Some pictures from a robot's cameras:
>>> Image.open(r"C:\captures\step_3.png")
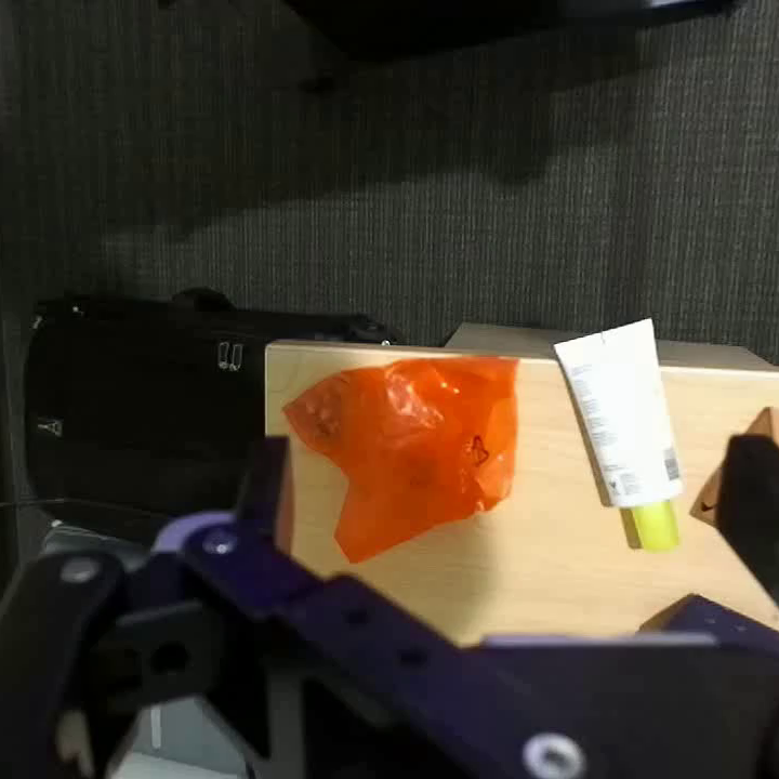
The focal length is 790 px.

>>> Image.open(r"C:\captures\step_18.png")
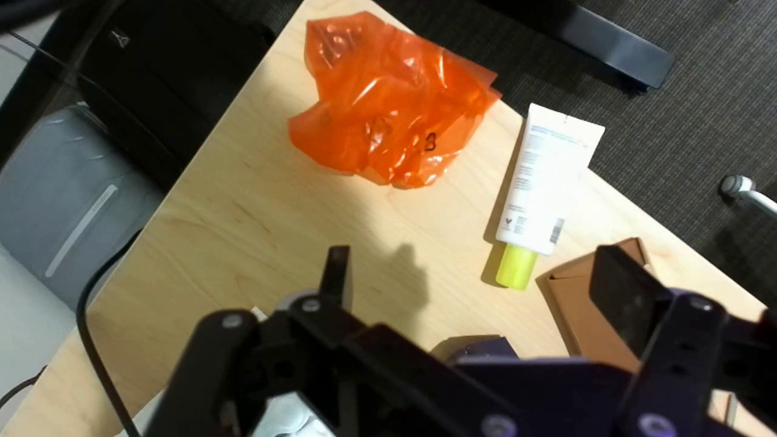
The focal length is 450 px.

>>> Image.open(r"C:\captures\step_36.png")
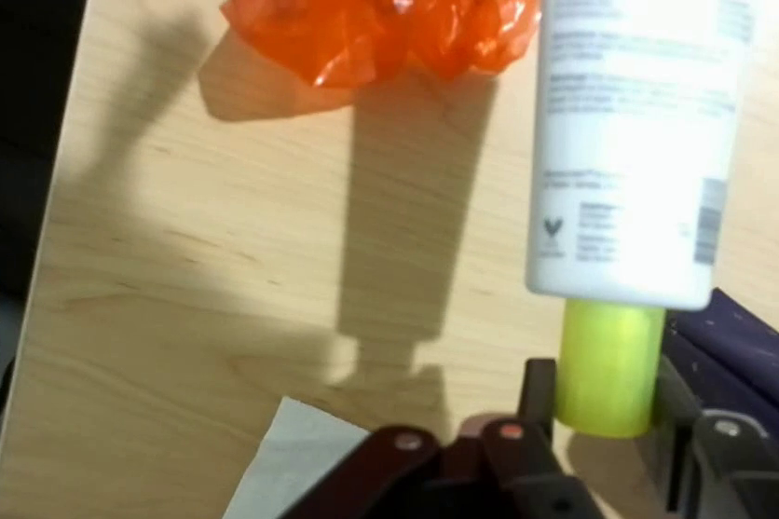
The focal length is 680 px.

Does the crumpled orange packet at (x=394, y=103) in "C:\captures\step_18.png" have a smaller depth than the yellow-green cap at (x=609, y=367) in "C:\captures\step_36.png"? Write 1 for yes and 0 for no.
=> 0
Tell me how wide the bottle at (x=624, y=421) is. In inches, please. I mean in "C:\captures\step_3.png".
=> 1.8
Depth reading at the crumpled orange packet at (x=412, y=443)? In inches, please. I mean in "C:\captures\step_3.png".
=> 18.4
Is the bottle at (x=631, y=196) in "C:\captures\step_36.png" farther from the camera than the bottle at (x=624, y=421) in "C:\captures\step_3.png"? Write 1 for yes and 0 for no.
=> 0
